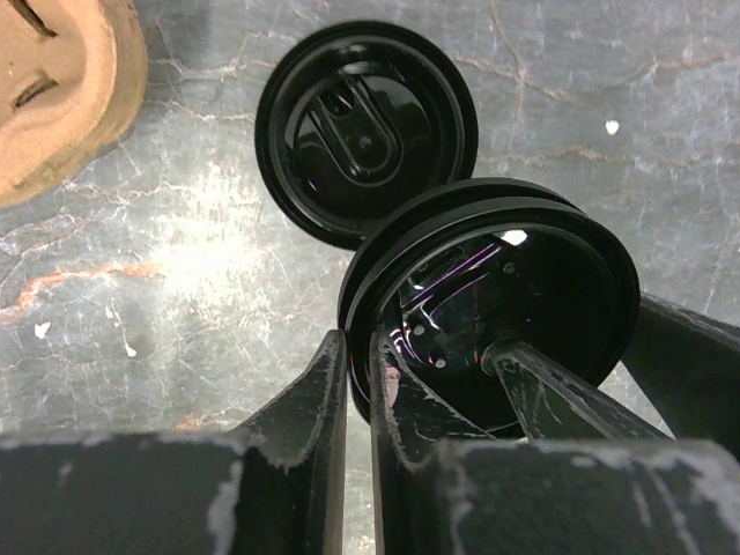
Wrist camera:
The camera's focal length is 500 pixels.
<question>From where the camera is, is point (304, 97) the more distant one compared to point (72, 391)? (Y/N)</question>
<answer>N.</answer>
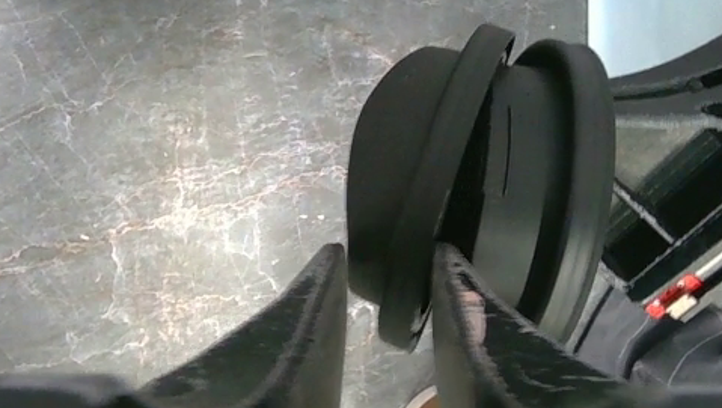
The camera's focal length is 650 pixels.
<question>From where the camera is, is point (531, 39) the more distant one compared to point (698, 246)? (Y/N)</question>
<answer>Y.</answer>
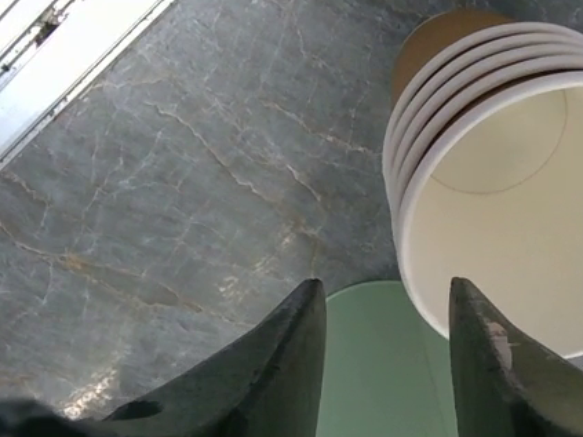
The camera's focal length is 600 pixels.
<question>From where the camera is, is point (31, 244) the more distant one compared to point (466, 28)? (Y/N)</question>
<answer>Y.</answer>
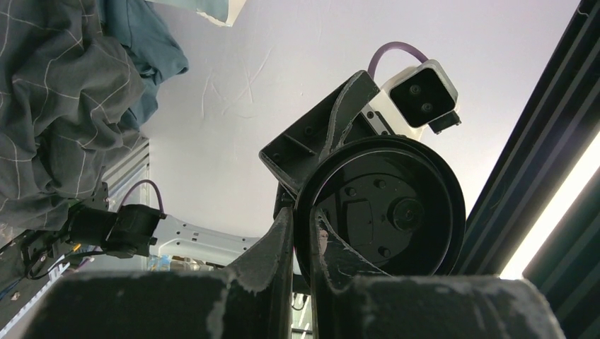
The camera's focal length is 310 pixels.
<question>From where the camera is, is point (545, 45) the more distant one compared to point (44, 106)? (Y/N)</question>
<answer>Y.</answer>
